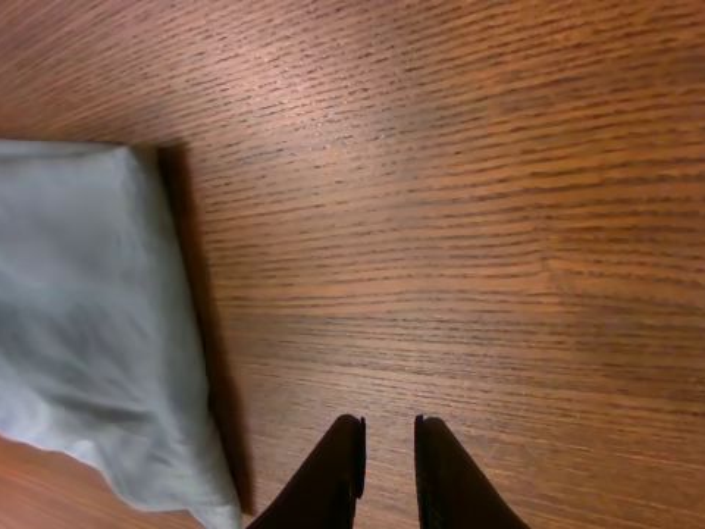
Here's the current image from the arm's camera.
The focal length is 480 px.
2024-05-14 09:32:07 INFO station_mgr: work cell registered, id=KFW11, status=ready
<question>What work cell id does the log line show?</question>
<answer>KFW11</answer>
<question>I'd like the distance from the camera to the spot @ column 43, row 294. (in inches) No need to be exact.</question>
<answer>10 in from the camera.</answer>
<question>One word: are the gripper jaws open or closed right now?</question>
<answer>Open</answer>
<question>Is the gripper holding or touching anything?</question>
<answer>No, nothing between the fingers</answer>
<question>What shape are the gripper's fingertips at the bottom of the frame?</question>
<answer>They're narrow and angled, tapering to blunt tips.</answer>
